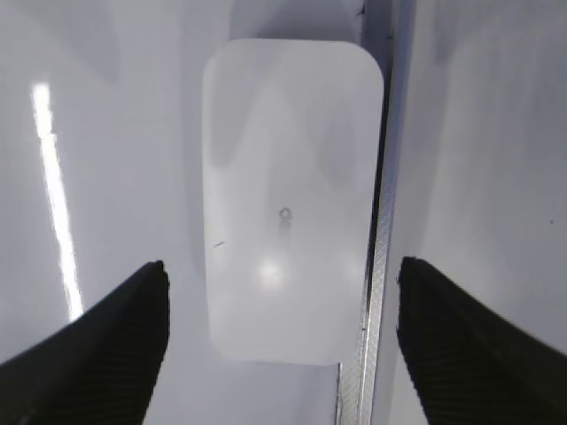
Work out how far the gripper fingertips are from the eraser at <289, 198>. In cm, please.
roughly 4.9 cm

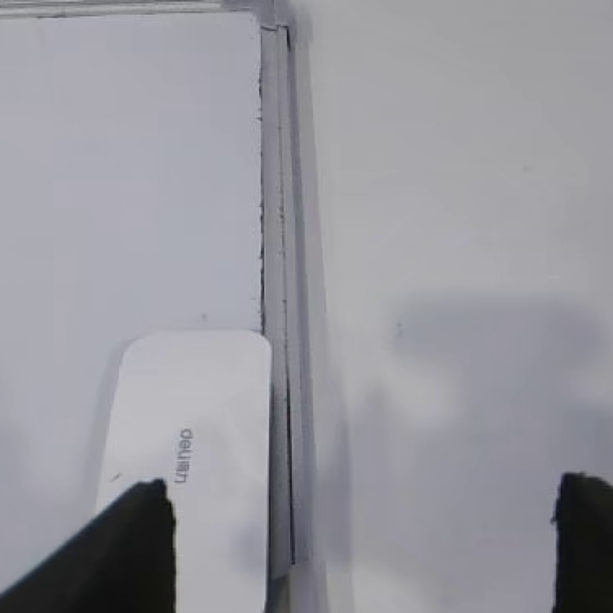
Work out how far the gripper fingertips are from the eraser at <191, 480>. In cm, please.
roughly 18.0 cm

